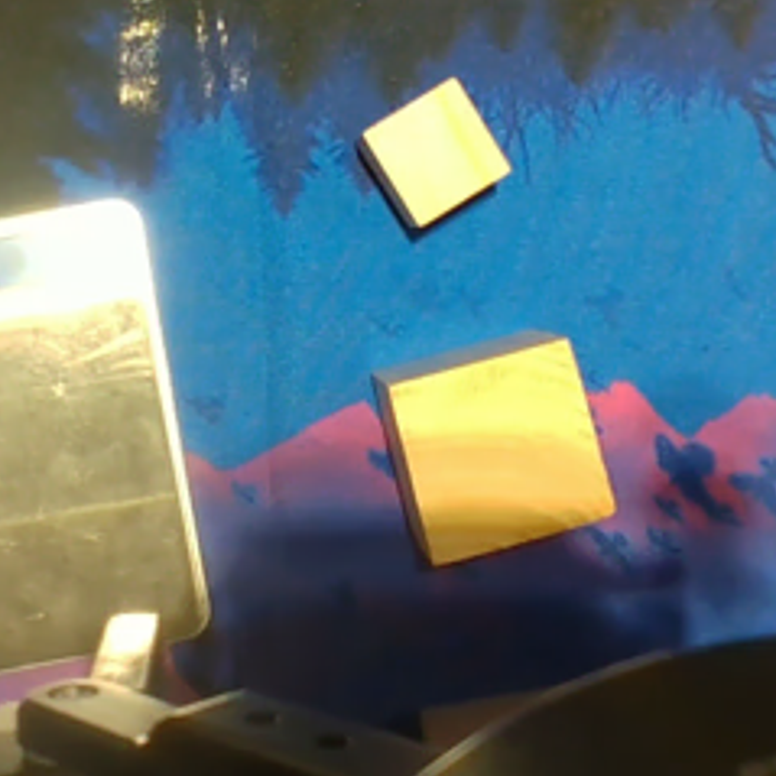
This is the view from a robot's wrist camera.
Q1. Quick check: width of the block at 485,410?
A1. Approx. 5.1 centimeters.

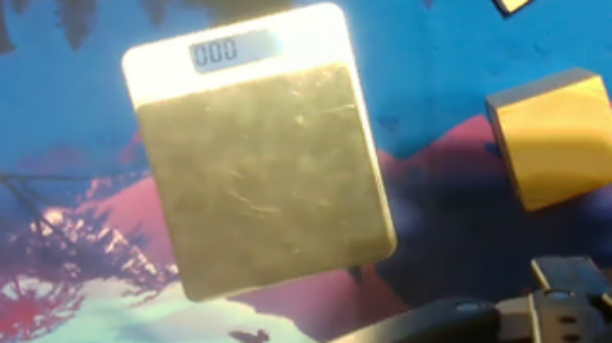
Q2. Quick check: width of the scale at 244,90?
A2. Approx. 10.3 centimeters.

